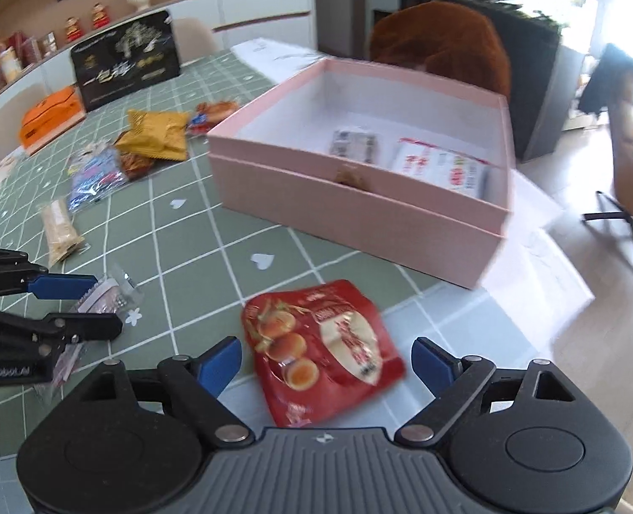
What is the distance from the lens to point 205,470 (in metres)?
0.045

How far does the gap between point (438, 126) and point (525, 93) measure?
1.765 m

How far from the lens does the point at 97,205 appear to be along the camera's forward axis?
272 millimetres

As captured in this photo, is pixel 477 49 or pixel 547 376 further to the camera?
pixel 477 49

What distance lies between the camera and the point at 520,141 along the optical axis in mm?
1590

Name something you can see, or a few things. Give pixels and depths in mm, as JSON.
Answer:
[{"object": "red snack packet", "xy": [322, 351], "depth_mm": 130}, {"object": "pink box", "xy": [362, 210], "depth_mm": 183}, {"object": "black gift bag", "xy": [126, 73], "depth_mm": 490}]

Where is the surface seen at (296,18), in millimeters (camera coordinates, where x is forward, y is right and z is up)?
(1161, -100, 1117)

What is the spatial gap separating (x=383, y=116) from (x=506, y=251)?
20.4 cm

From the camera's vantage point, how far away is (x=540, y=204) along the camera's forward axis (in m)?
0.236

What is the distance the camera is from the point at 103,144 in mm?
326

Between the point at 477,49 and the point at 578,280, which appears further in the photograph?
the point at 477,49

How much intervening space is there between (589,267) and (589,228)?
0.332m

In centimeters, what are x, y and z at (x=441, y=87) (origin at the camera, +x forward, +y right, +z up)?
(26.9, 12.5, 17.4)

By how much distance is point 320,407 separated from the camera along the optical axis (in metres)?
0.117

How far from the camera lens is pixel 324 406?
117 millimetres

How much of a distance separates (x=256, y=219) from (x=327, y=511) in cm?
21.5

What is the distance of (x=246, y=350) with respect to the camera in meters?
0.170

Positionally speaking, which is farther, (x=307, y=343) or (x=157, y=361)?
(x=157, y=361)
